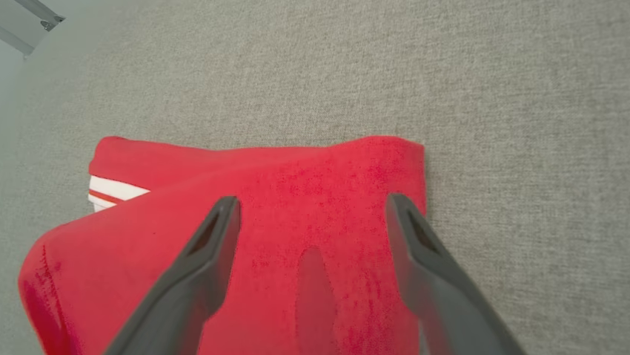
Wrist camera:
Operator: From where this photo was taken, how far away is pixel (414, 147)? No need to be exact.
Robot: 152 mm
Operator: Looking at this photo, what's the depth of pixel (139, 262)? No need to be exact.
Robot: 173 mm
Operator: Does pixel (104, 262) lie beyond 400 mm of the camera? Return a boolean.
Robot: false
Operator: Straight-line distance, pixel (511, 306) to pixel (139, 262)? No need to be exact.
Robot: 159 mm
Operator: How far back from the lens is the garment @ (284, 281)? No need to be exact.
Robot: 142 mm
Operator: Tell me the depth offset from pixel (513, 160) to pixel (104, 106). No need to be exact.
Robot: 168 mm
